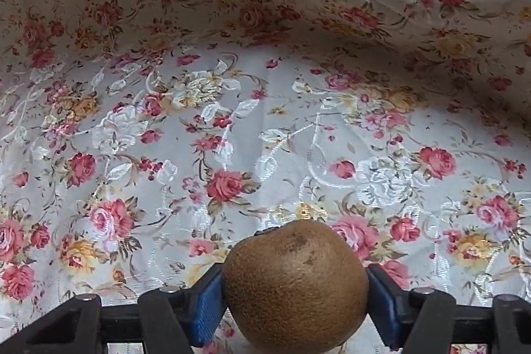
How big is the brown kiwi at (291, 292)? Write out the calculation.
Actual span: about 4.7 cm
Edges: (232, 313), (363, 267)
Span in the image = sqrt((363 - 232)^2 + (313 - 267)^2) = 139 px
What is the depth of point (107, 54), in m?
0.305
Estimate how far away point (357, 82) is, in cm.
26.8
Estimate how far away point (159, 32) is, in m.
0.306
